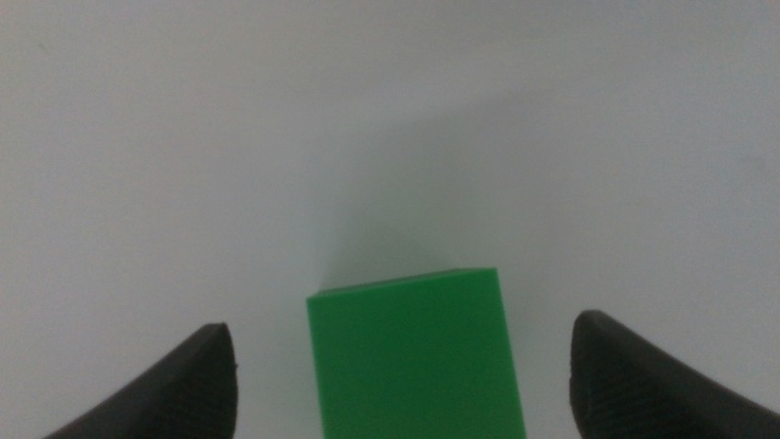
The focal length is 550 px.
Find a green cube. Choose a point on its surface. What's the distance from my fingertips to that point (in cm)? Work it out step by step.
Where the fingertips would meet: at (408, 363), depth ≈ 11.9 cm
Green cube: at (418, 355), depth ≈ 13.7 cm
Ahead = object depth − fingertip depth = 13.7 − 11.9 = 1.8 cm
Right of the fingertips ≈ 0.3 cm
Down from the fingertips ≈ 0.3 cm
Distance = √(ahead² + right² + down²) = √(1.8² + 0.3² + 0.3²) = 1.8 cm
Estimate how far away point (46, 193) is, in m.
0.18
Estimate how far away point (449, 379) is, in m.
0.14
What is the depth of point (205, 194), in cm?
18.6
